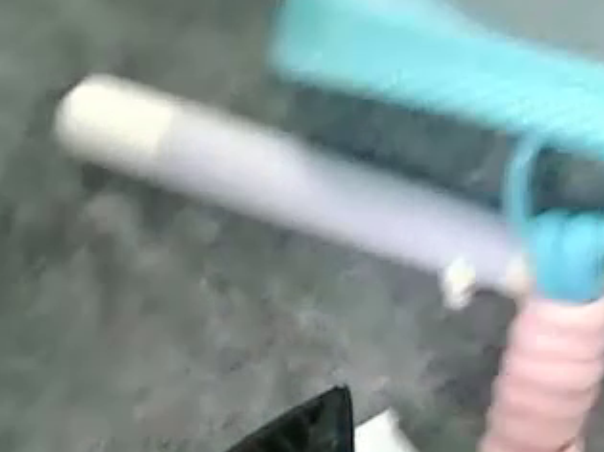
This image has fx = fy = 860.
Question: Let me know the depth of the spot at column 139, row 135. (Unit: centimetres)
Answer: Looking through the camera, the spot at column 139, row 135 is about 13.6 centimeters away.

Question: Let me know the depth of the spot at column 163, row 305. (Unit: centimetres)
Answer: Looking through the camera, the spot at column 163, row 305 is about 15.0 centimeters away.

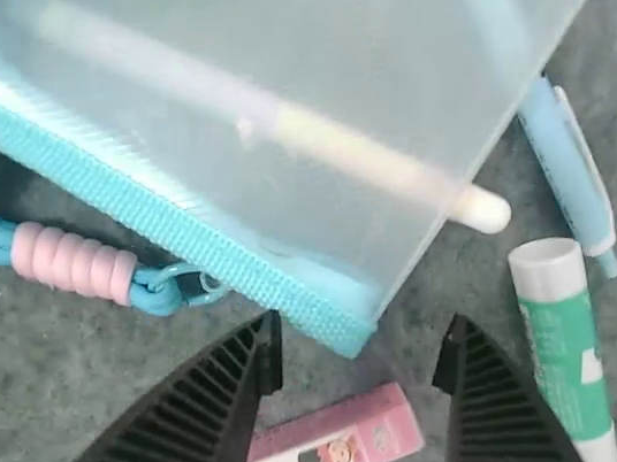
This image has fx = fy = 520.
Question: Let me know the depth of the pink eraser at column 333, row 447. (Unit: centimetres)
Answer: Looking through the camera, the pink eraser at column 333, row 447 is about 15.0 centimeters away.

Question: Let me know the depth of the cream pen at column 294, row 132. (Unit: centimetres)
Answer: Looking through the camera, the cream pen at column 294, row 132 is about 14.7 centimeters away.

